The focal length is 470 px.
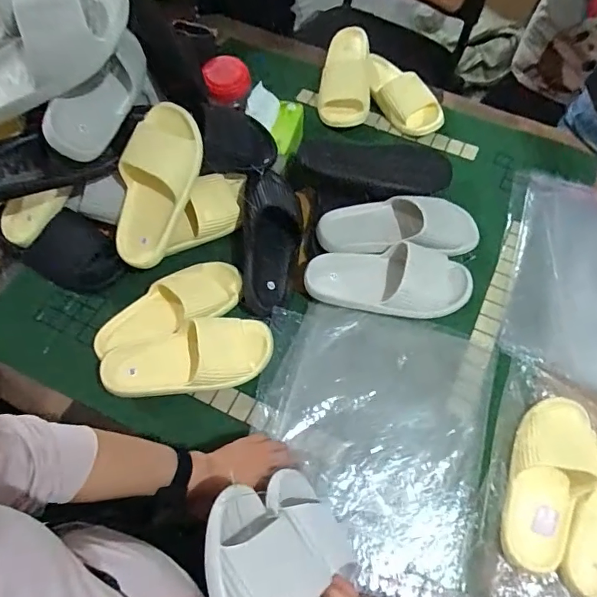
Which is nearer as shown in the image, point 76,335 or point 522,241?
point 76,335

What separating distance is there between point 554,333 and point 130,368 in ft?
2.17

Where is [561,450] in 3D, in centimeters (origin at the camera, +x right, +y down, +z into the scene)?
(36.8, 21.3, 63.3)

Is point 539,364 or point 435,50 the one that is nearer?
point 539,364

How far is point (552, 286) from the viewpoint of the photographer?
782 mm

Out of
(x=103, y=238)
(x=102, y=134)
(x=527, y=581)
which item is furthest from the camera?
(x=103, y=238)

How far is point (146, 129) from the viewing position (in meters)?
0.71

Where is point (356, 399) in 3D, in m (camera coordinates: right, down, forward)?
(0.087, 0.153, 0.693)

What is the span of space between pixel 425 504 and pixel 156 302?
0.49m

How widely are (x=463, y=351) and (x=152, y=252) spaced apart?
0.52m

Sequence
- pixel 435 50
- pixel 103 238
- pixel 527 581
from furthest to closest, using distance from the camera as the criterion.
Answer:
pixel 435 50
pixel 103 238
pixel 527 581

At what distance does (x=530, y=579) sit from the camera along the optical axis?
23.15 inches

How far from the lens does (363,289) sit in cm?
76.1

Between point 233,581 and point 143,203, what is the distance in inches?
21.87

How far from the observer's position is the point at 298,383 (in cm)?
70.4

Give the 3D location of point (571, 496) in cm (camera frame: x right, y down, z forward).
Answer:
(36.7, 26.6, 60.4)

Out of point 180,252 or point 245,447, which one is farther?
point 180,252

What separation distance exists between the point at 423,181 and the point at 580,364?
0.40 metres

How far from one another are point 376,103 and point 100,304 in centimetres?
64.8

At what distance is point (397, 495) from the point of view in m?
0.61

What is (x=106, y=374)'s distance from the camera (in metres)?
0.68

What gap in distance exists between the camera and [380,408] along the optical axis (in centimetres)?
68.8

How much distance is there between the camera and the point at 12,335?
0.75 metres
